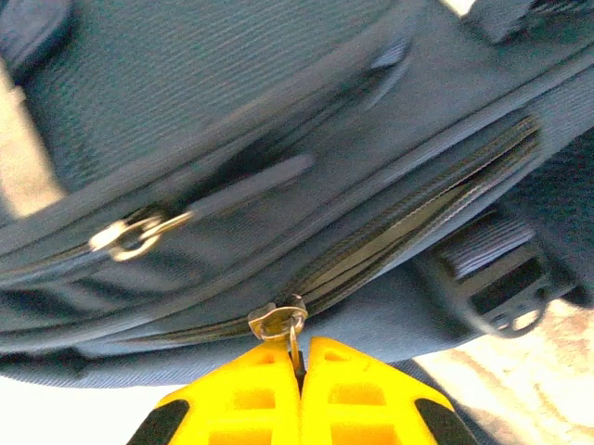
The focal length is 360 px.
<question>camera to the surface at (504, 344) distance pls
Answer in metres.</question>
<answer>Roughly 0.170 m from the viewpoint.</answer>
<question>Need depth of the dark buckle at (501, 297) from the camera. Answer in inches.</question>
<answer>Around 4.7 in.</answer>
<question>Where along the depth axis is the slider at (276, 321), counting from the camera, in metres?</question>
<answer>Roughly 0.101 m.</answer>
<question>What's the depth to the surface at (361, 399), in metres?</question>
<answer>Roughly 0.072 m.</answer>
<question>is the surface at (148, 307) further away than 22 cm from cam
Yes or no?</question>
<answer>no</answer>
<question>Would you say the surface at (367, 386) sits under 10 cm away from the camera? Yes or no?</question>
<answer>yes</answer>
